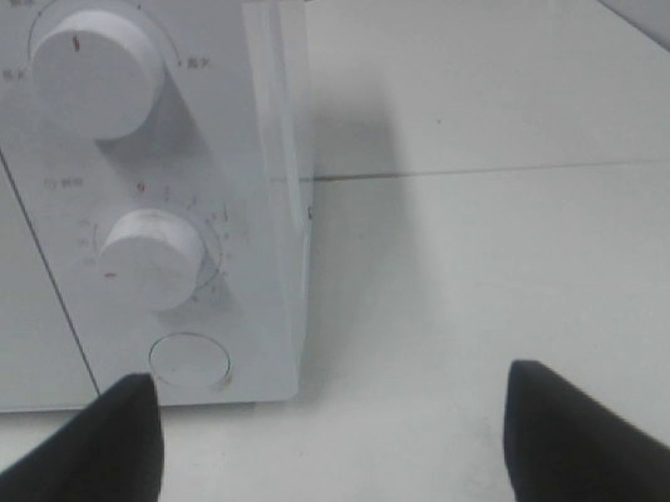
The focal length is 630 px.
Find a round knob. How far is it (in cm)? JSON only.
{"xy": [152, 252], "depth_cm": 22.6}
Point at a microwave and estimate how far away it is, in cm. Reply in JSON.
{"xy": [116, 148], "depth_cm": 22.1}
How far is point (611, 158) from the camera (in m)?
0.52
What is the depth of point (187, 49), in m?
0.20
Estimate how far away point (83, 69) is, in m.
0.19
